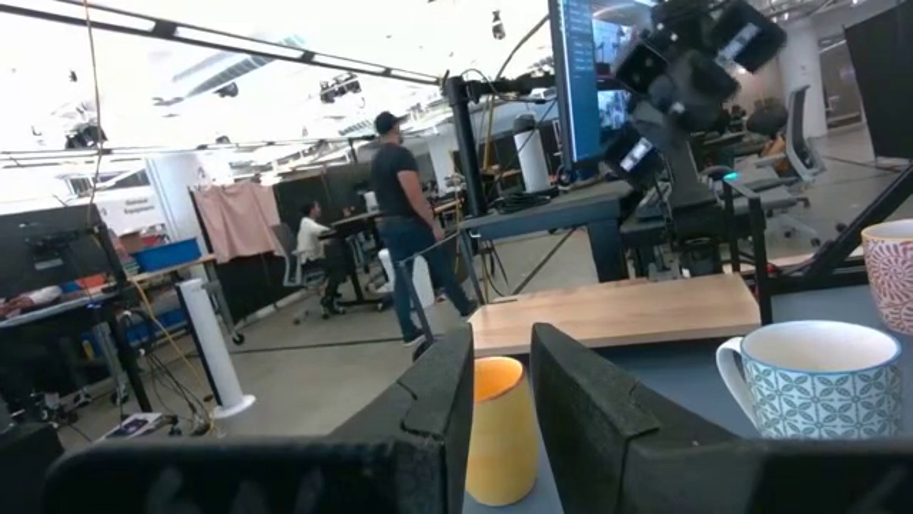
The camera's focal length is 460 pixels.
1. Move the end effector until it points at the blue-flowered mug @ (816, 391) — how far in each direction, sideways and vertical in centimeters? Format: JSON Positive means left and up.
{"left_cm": -16.3, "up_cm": -8.1}
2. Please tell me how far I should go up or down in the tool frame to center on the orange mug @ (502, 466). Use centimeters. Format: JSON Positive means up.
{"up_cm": -22.4}
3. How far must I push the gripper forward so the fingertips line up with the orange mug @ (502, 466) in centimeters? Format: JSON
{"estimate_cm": 19.4}
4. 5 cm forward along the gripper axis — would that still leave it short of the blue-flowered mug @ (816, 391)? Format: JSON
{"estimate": true}
